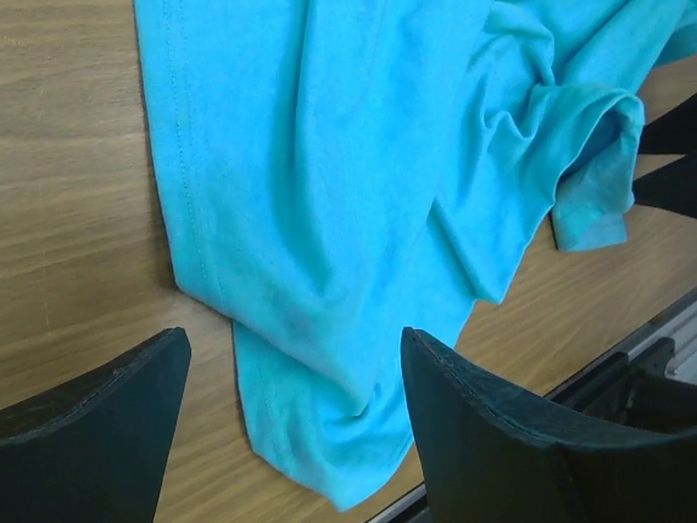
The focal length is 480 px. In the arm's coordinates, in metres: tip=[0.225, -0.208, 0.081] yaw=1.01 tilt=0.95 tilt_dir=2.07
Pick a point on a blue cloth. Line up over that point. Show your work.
Blue cloth: pixel (364, 148)
Going straight down, the gripper lands at: (212, 312)
Offset right in the picture ≈ 0.080 m
Offset up in the picture ≈ 0.075 m
Picture right, in the arm's axes = (cos(yaw), sin(yaw)) = (cos(1.01), sin(1.01)) = (0.532, 0.847)
Picture up, in the arm's axes = (-sin(yaw), cos(yaw)) = (-0.847, 0.532)
Move = offset right · picture right + offset up · picture up = 0.080 · (0.532, 0.847) + 0.075 · (-0.847, 0.532) = (-0.021, 0.108) m
Goal = tip + move = (0.225, -0.208) + (-0.021, 0.108) = (0.204, -0.100) m
Length of the move = √((-0.021)² + 0.108²) = 0.110 m
Lined up before moving (within 0.02 m)? 0.110 ≥ 0.02, so no
